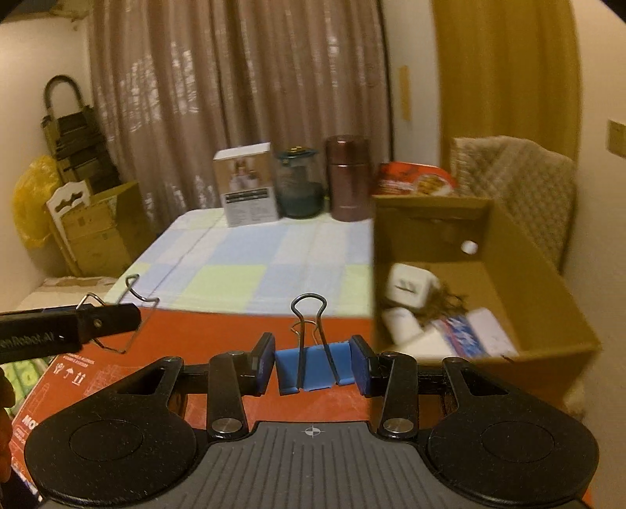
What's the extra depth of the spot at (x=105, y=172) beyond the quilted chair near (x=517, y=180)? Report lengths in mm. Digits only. 952
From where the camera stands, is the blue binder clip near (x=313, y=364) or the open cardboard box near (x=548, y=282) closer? blue binder clip
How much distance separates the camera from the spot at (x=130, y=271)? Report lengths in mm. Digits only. 598
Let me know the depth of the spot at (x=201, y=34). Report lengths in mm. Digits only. 1130
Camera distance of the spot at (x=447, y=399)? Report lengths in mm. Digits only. 73
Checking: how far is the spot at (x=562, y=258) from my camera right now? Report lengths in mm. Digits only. 725
